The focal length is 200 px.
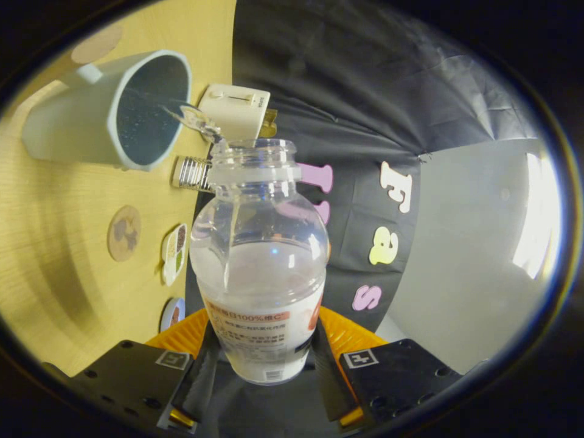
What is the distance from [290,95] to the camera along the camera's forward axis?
0.786 m

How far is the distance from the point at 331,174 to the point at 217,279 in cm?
97.1

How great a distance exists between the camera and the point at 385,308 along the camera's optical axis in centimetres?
121.4

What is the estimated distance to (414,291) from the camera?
4.071ft

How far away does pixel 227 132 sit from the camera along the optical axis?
0.420m

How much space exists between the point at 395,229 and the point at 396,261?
25.5cm

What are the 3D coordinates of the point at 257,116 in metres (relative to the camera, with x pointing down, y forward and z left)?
(-0.255, 0.374, 0.068)

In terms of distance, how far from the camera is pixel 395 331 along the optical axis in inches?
47.99

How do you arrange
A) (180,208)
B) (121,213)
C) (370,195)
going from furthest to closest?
(370,195), (180,208), (121,213)

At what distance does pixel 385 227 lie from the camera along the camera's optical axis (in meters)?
1.140

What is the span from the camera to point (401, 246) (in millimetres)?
1219

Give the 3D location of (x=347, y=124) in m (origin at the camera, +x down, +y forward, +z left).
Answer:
(-0.612, 0.985, -0.325)

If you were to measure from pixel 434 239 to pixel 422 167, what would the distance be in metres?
0.654

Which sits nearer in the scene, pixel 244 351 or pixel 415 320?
pixel 244 351

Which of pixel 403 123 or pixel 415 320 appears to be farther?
pixel 415 320

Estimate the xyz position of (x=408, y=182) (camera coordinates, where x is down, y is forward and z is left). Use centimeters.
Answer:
(-30.4, 123.0, -83.6)

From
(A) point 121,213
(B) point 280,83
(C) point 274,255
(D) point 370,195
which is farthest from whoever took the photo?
(D) point 370,195

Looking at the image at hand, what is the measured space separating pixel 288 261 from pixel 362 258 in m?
1.094

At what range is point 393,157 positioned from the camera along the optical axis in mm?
1153

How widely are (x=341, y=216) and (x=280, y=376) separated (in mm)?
943

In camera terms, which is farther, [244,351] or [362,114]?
[362,114]

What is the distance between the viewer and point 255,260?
0.243 ft

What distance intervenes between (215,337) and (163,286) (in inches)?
14.63
